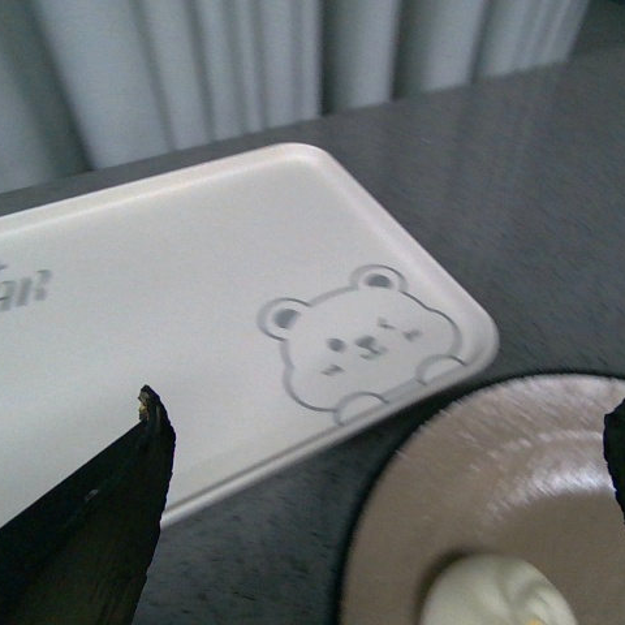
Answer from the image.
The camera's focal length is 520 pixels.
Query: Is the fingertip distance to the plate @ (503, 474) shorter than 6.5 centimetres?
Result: no
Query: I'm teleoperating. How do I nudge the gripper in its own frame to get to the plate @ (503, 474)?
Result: right 6.6 centimetres, down 10.6 centimetres and forward 8.8 centimetres
